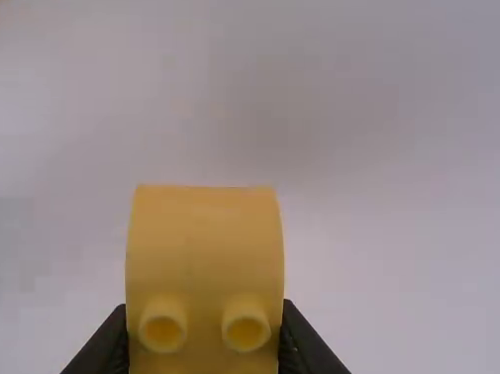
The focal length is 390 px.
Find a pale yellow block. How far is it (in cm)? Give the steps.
Location: (205, 265)
Edge pixels: (127, 302), (282, 302)
Apparent size = 282 − 127 = 155 px
Real size ≈ 3.2 cm
Depth = focal length × real size / apparent size = 390 × 3.2 / 155 = 8.1 cm
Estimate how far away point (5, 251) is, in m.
0.216
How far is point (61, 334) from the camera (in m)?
0.226
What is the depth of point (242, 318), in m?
0.075
